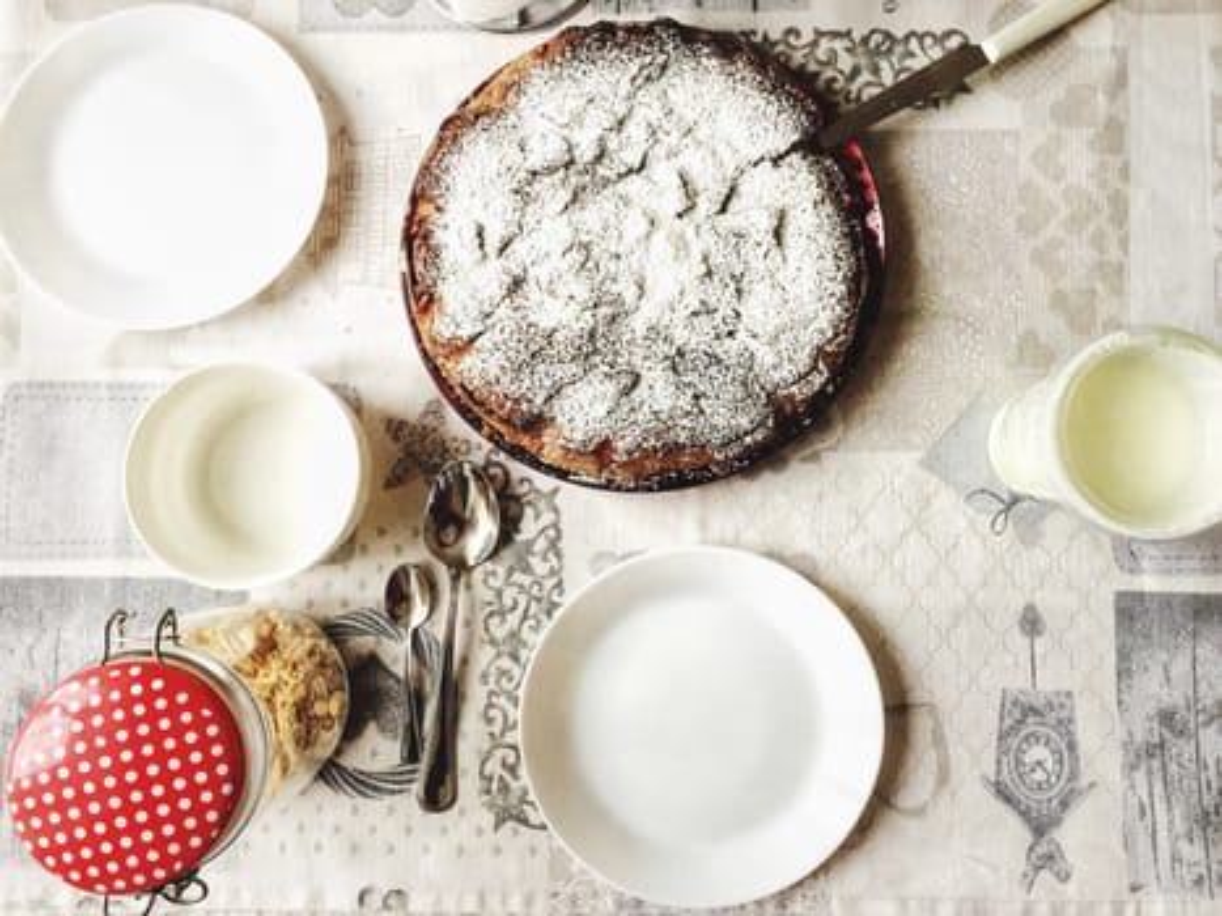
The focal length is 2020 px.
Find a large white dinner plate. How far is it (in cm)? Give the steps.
Position in the image: (702, 726)
Opposite edges: (524, 687), (877, 765)
Apparent size = √((877 - 524)² + (765 - 687)²) = 362 px
Real size ≈ 20.1 cm
Distance = focal length · real size / apparent size = 2020 · 20.1 / 362 = 112.2 cm
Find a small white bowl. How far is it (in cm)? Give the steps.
Position in the image: (244, 475)
Opposite edges: (126, 501), (367, 448)
Apparent size = √((367 - 126)² + (501 - 448)²) = 247 px
Real size ≈ 13.6 cm
Distance = focal length · real size / apparent size = 2020 · 13.6 / 247 = 111.2 cm
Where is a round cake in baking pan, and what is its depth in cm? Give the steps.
Position in the image: (639, 257)
Opposite edges: (404, 283), (880, 231)
Apparent size = √((880 - 404)² + (283 - 231)²) = 479 px
Real size ≈ 25.8 cm
Distance = focal length · real size / apparent size = 2020 · 25.8 / 479 = 108.8 cm
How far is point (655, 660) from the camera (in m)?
1.127
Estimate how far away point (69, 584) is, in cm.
114.8
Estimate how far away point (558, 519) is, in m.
1.137
